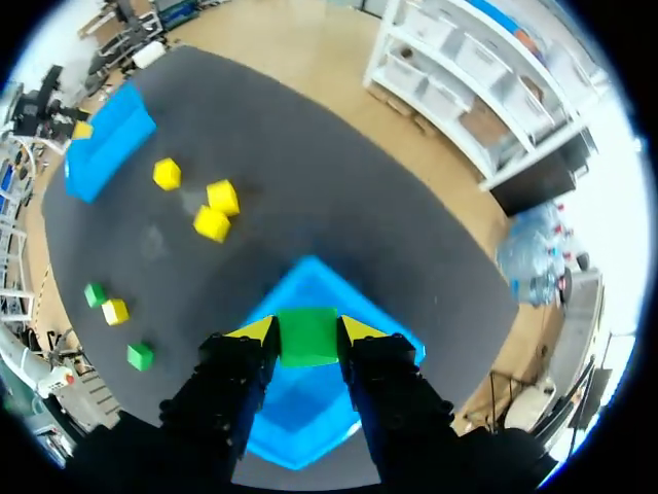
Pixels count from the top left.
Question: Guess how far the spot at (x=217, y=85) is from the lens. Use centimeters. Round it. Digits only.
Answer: 32

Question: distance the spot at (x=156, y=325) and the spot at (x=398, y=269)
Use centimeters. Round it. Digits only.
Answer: 35

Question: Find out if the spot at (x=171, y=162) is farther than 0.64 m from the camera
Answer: No

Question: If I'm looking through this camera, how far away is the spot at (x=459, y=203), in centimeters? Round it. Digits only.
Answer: 113

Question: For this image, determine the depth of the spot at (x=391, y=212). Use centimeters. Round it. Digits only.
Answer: 29

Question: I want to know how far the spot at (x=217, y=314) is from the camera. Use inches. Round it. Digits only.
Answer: 10

